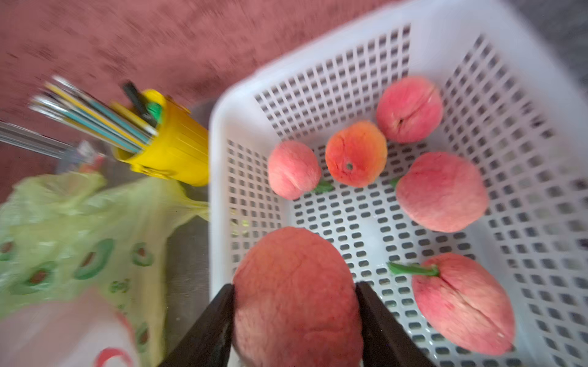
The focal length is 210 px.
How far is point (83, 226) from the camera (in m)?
0.367
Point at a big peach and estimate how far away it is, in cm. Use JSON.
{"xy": [295, 295], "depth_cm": 7.9}
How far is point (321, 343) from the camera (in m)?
0.073
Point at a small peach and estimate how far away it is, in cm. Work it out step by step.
Pixel: (356, 153)
Endpoints: (343, 129), (372, 182)
Apparent size = sqrt((372 - 343)^2 + (182 - 129)^2) = 60 px
Real size: about 6.1 cm
Distance from the camera = focal length * real size / apparent size = 210 * 6.1 / 60 = 21.4 cm
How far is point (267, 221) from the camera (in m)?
0.245
